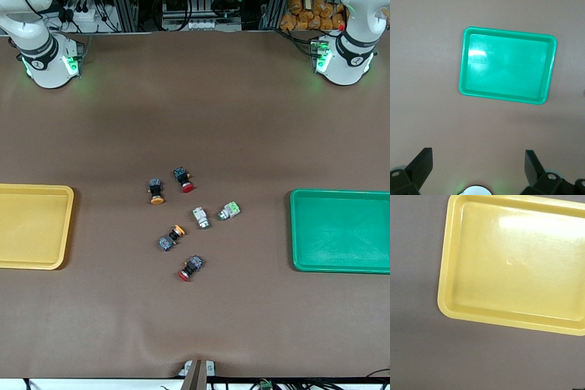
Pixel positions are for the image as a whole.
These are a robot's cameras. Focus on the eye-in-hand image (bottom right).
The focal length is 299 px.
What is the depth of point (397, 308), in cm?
64.2
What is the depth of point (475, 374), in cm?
65.7
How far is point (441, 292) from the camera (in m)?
0.61
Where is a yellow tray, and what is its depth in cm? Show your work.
Pixel: (526, 270)
Endpoints: (516, 326), (534, 197)
Size in pixels = √((534 - 516)² + (326 - 197)²) = 130 px
True size ≈ 26.2 cm
Depth = focal length · true size / size in pixels = 299 · 26.2 / 130 = 60.3 cm
